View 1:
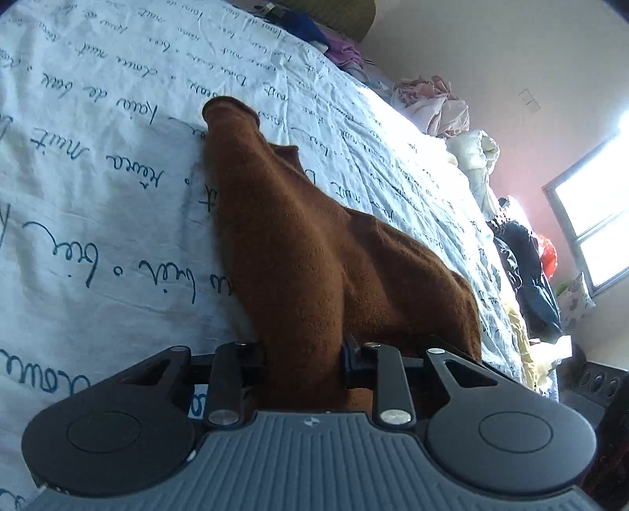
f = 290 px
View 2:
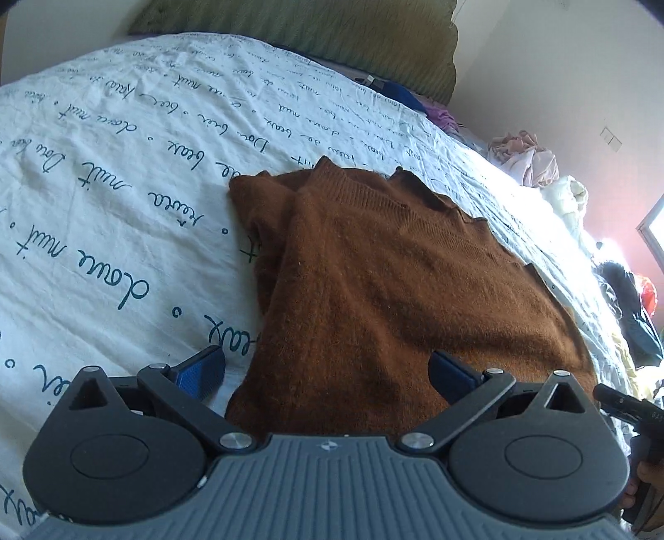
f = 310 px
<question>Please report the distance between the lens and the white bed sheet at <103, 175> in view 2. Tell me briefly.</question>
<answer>Somewhere near 16.2 cm.</answer>
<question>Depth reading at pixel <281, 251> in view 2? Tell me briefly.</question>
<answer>Looks like 16.3 cm.</answer>
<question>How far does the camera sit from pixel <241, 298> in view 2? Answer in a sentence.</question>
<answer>It's roughly 16.3 cm from the lens.</answer>
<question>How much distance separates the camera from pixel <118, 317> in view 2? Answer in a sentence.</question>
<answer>It's roughly 12.1 cm from the lens.</answer>
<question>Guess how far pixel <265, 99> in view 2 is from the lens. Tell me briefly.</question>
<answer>Depth: 35.9 cm.</answer>
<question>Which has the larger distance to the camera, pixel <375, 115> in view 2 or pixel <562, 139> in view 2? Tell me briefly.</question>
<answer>Pixel <562, 139> in view 2, by depth.</answer>
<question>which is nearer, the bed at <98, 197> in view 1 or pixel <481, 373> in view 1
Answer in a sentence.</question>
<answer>Pretty sure it's pixel <481, 373> in view 1.</answer>
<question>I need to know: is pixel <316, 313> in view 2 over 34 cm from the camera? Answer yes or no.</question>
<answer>No.</answer>
